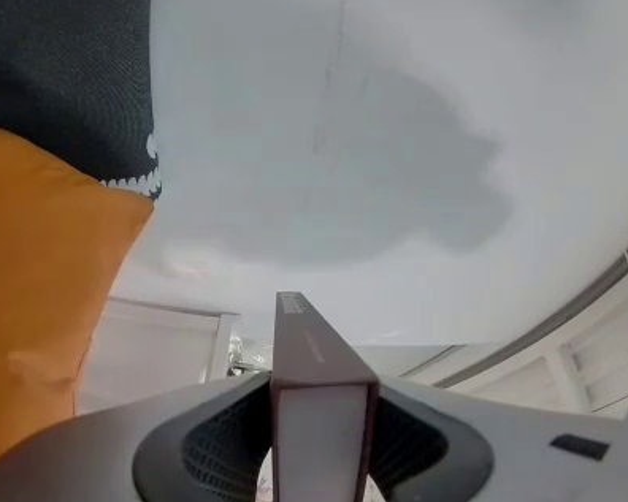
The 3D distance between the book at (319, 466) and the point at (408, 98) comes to 47.9 cm.
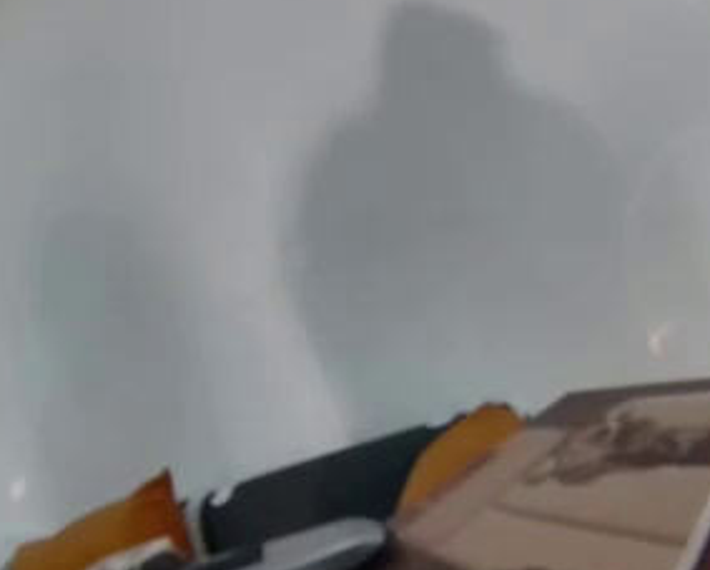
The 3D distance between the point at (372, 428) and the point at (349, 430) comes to 4.0 cm.
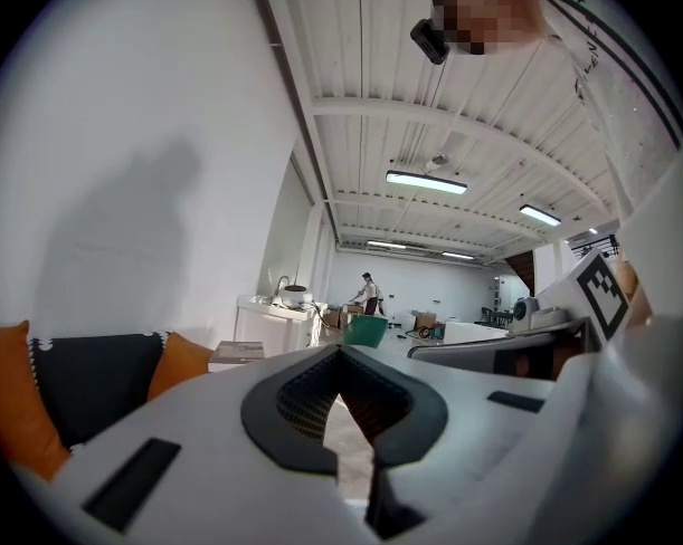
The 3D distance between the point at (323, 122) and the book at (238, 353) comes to 237.4 cm.
